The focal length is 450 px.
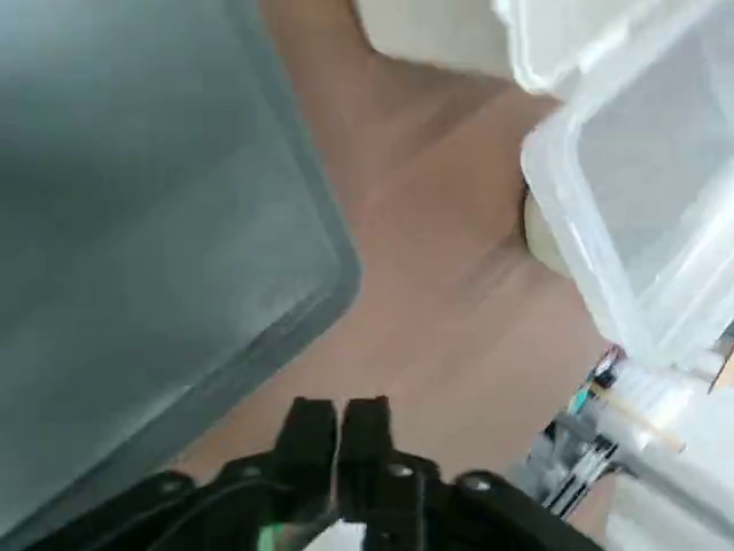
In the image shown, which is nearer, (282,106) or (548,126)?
(548,126)

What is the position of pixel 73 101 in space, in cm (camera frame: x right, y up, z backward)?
(-11.3, 6.8, -16.8)

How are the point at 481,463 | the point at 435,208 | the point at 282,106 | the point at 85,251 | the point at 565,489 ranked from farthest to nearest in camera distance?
the point at 565,489 > the point at 481,463 > the point at 435,208 > the point at 282,106 > the point at 85,251

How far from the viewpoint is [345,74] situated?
0.24 meters

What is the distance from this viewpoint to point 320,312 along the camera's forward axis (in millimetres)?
286

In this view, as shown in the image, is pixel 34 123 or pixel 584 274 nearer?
pixel 34 123

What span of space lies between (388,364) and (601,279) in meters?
0.20

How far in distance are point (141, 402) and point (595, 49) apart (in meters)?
0.28

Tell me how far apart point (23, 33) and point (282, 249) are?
0.459ft

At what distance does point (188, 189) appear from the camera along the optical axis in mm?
208

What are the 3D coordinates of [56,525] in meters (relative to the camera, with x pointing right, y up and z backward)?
(-0.164, -0.128, -0.231)

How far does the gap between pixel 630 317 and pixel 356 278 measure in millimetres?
160

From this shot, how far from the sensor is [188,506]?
0.296 ft

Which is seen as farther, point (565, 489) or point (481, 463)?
point (565, 489)

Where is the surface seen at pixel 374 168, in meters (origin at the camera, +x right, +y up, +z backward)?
(0.002, 0.070, -0.276)

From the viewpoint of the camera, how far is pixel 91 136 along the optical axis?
0.17 metres

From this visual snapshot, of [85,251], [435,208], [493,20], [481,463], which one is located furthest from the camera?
[481,463]

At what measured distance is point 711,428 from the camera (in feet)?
9.31

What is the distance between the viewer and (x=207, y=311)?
0.24 metres

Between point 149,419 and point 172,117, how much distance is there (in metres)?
0.16

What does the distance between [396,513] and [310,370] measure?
23.4cm

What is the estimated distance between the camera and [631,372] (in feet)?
10.05

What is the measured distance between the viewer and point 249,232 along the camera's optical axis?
23.6 centimetres
